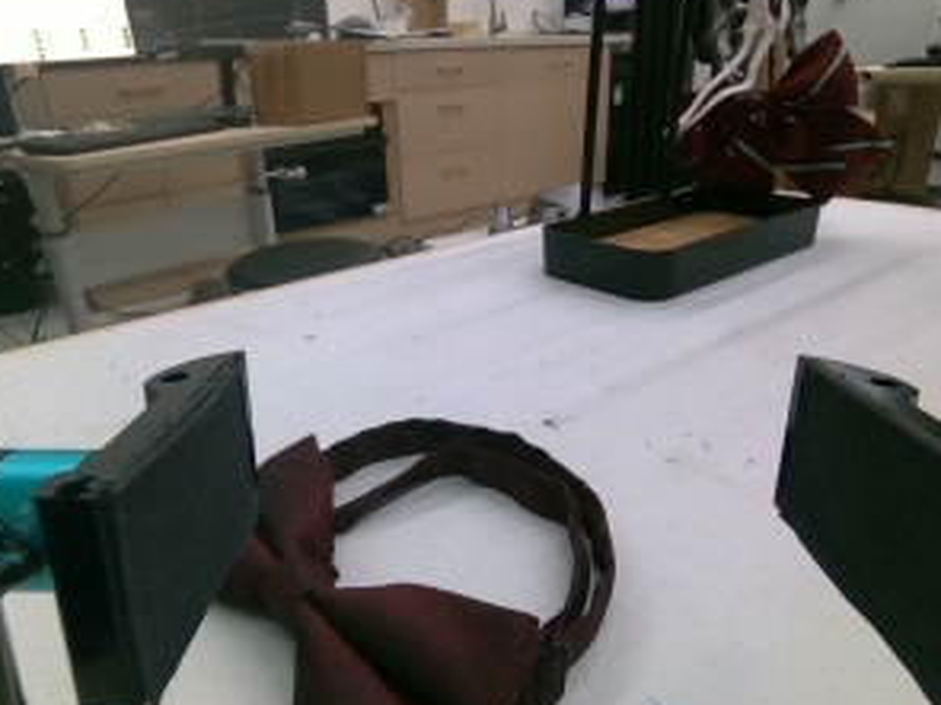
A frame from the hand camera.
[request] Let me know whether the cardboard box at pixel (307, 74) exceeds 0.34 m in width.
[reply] no
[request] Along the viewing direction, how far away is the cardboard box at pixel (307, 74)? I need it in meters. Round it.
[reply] approx. 1.6 m
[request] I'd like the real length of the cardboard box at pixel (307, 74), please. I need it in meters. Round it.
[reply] approx. 0.3 m
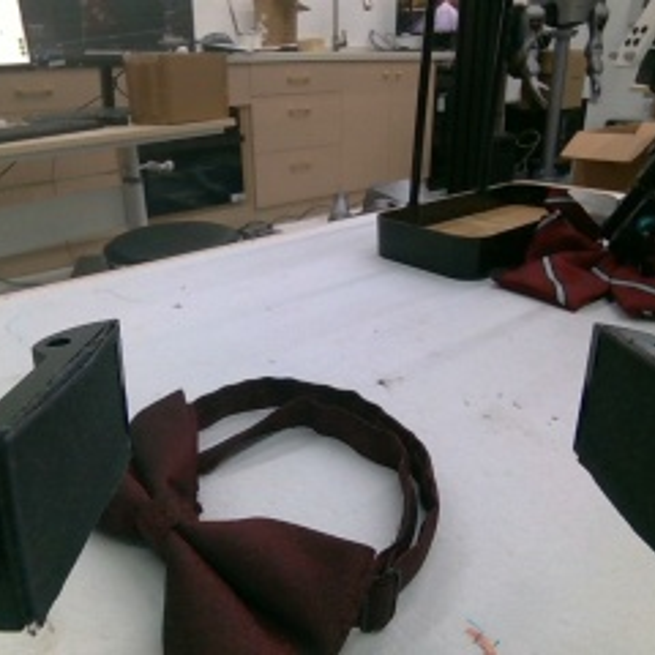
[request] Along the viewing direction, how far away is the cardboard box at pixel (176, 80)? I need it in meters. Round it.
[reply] approx. 1.6 m
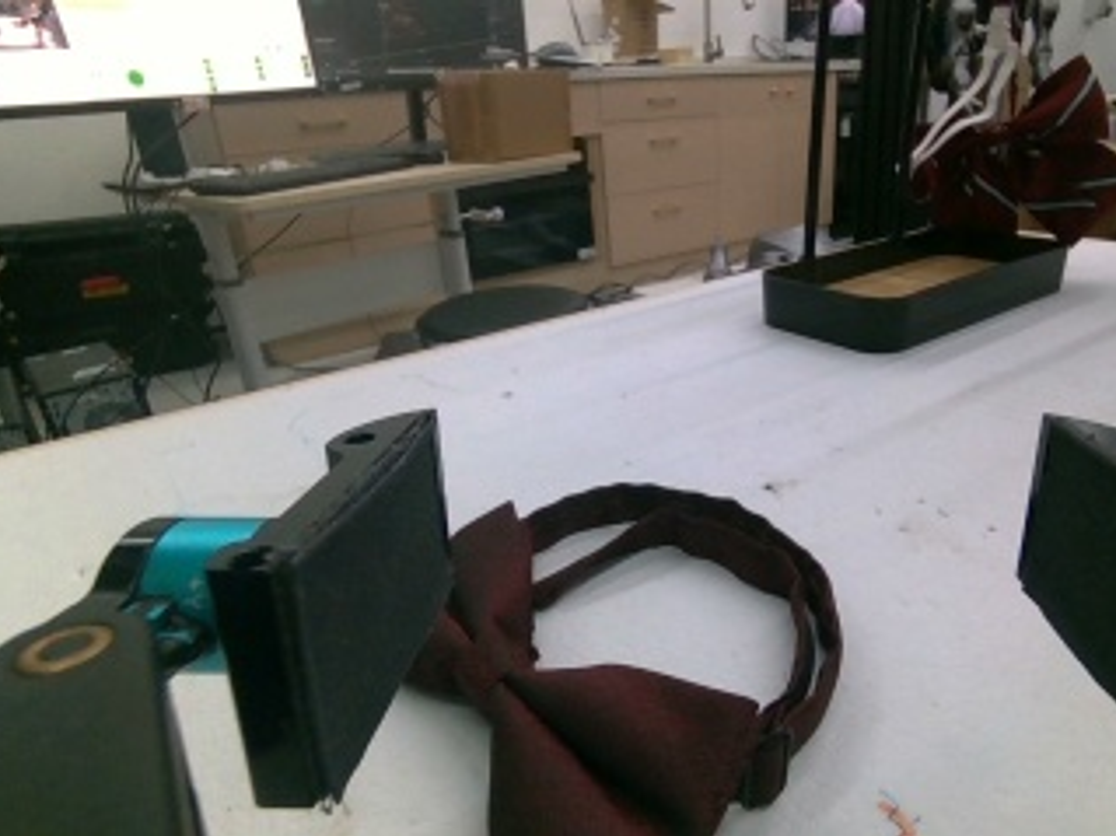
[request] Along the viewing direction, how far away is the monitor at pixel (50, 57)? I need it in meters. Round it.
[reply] approx. 1.3 m
